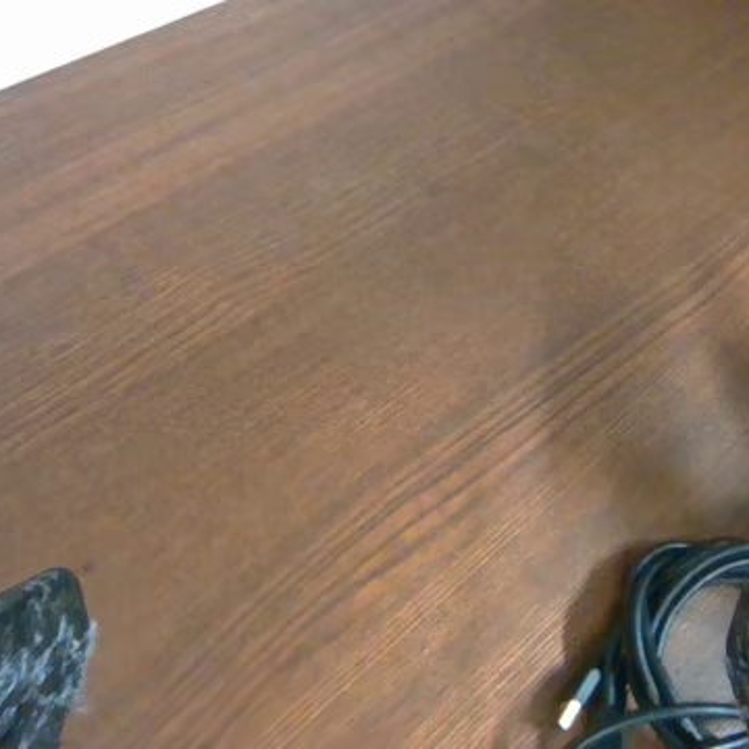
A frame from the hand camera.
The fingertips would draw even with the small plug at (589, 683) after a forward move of 14.2 cm.
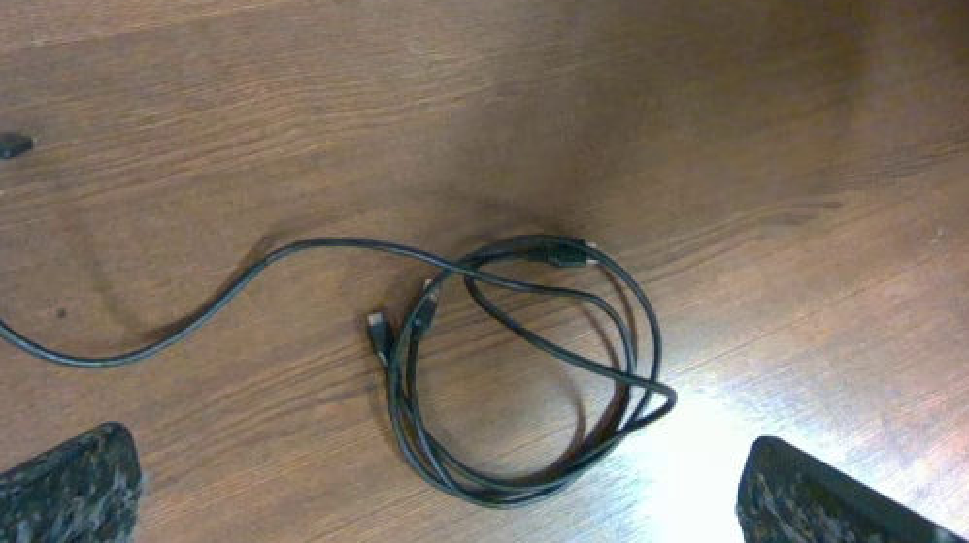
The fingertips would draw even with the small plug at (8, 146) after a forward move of 28.2 cm.
